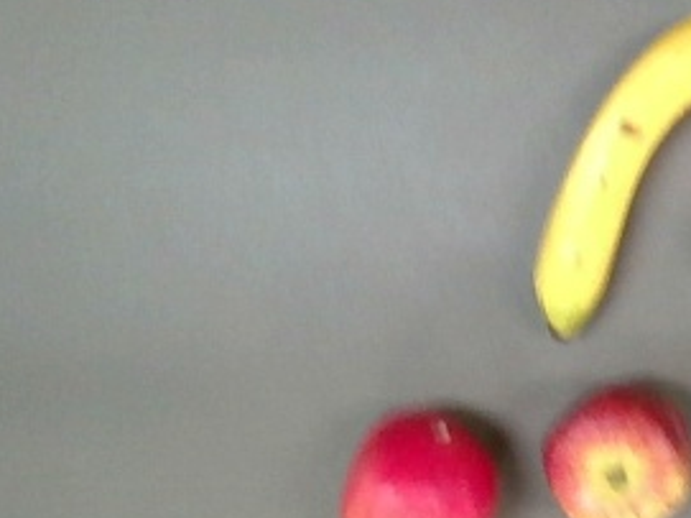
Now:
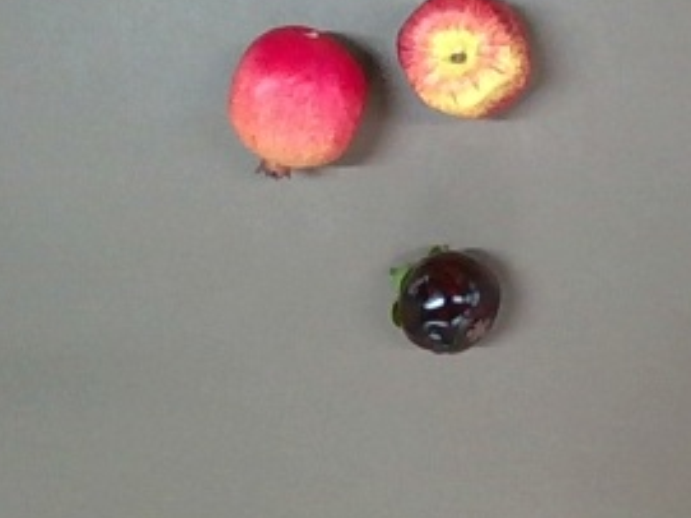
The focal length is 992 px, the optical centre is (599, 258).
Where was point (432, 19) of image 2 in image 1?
[586, 430]
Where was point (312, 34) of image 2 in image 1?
[440, 429]
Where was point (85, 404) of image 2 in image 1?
out of view
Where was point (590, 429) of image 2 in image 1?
out of view
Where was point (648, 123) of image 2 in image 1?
out of view
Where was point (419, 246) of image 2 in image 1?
out of view
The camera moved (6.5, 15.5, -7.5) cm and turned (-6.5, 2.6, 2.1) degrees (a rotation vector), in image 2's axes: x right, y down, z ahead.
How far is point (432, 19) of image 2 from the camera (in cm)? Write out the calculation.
Same point in image 1: (586, 430)
Lens distortion: small
Without the rotation = (586, 430) rotated by (6.5, -2.6, -2.1) degrees = (546, 317)
Parallax in y = 317 − 19 = 298 px
Pixels from centre = 317 − 258 = 59 px
Depth = (focal length × move down − pixels from centre × move ahead) / parallax = (992 × 15.5 − 59 × (-7.5)) / 298 = (15376 − (-442.5)) / 298 = 15818.5 / 298 = 53.1 cm
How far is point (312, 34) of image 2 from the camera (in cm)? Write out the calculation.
Same point in image 1: (440, 429)
Lens distortion: small
Without the rotation = (440, 429) rotated by (6.5, -2.6, -2.1) degrees = (400, 322)
Parallax in y = 322 − 34 = 288 px
Pixels from centre = 322 − 258 = 64 px
Depth = (focal length × move down − pixels from centre × move ahead) / parallax = (992 × 15.5 − 64 × (-7.5)) / 288 = (15376 − (-480)) / 288 = 15856 / 288 = 55.1 cm
